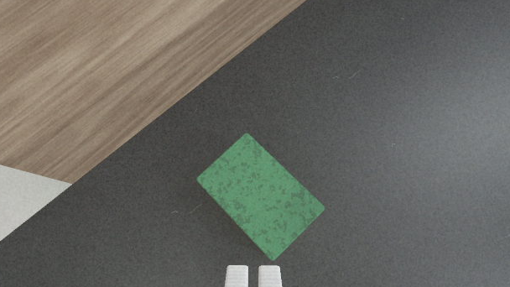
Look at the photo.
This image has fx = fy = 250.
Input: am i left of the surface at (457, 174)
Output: Yes.
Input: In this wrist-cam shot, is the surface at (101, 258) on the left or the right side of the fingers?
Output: left
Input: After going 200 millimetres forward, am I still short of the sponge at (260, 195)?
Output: No.
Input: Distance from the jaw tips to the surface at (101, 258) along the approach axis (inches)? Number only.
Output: 3.5
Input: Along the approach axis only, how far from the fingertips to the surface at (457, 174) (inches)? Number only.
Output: 5.0
